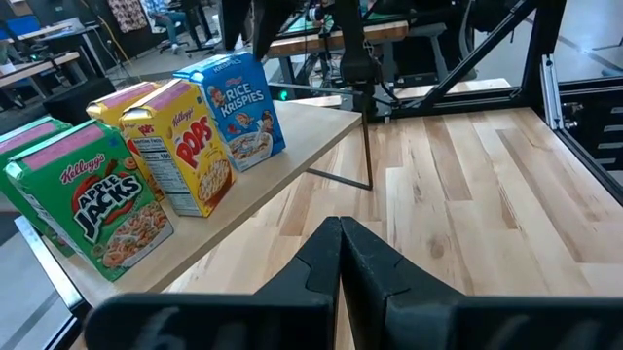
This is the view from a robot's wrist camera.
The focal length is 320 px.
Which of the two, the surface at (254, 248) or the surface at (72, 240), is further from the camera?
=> The surface at (254, 248)
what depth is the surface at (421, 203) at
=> 51.0 centimeters
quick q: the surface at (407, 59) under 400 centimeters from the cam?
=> Yes
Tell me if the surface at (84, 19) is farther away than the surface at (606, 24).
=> Yes
